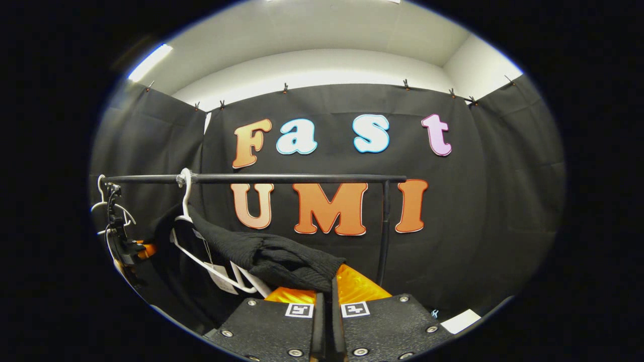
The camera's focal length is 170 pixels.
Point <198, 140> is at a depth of 39 inches.
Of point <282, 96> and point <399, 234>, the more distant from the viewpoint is point <282, 96>.
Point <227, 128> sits 39 inches from the camera.
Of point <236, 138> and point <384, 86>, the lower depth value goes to point <384, 86>.
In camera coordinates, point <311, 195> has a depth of 32 inches.
